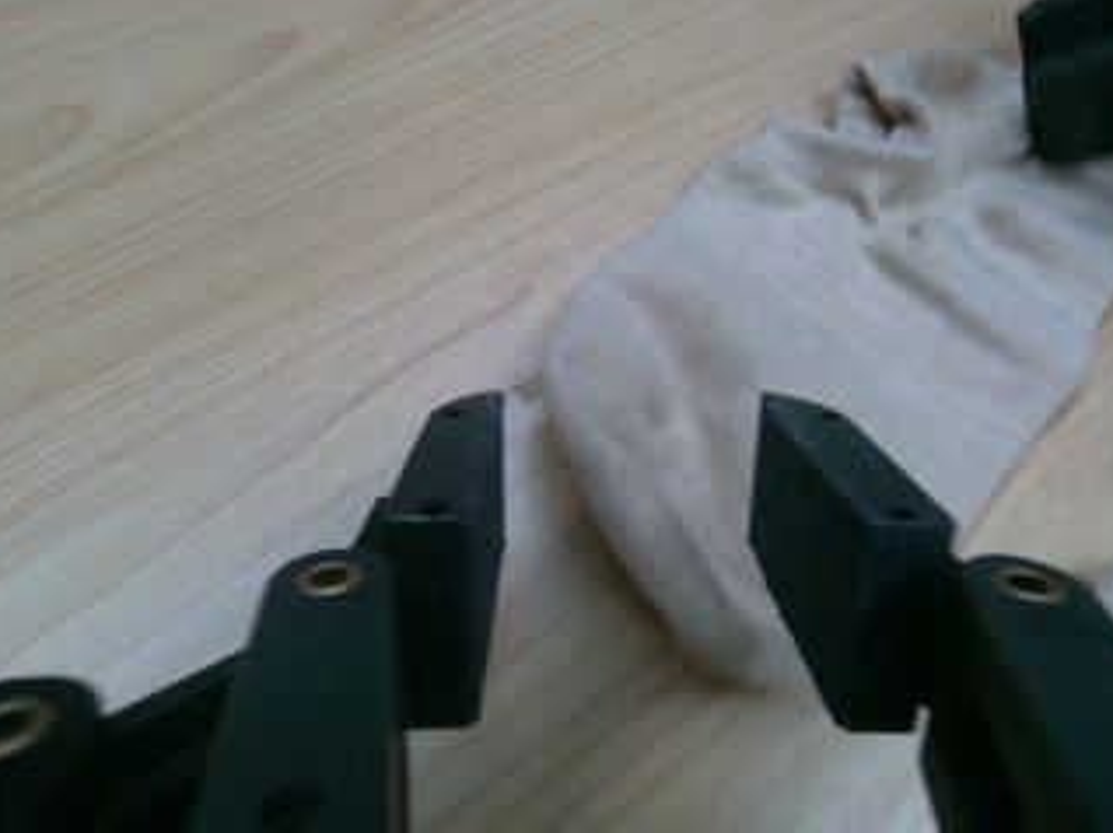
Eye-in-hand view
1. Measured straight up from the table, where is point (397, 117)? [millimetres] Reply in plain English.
Measured up from the table, point (397, 117) is at 0 mm.
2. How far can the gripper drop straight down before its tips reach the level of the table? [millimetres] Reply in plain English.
The fingertips are 17 mm off the table.
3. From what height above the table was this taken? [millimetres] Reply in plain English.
The lens's height over the table is 116 mm.
